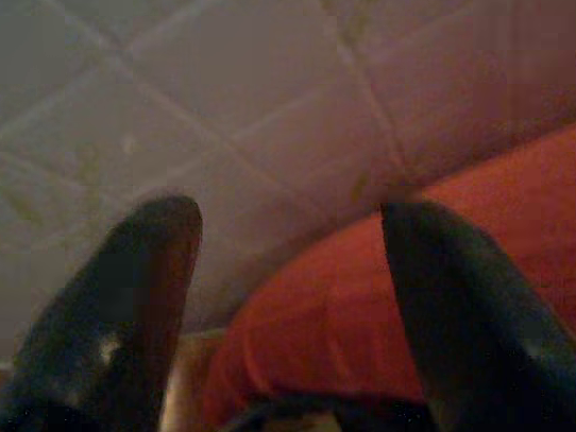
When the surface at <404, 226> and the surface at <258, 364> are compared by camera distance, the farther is the surface at <258, 364>.
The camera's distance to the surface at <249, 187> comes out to 35 centimetres.
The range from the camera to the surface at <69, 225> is 32 centimetres.
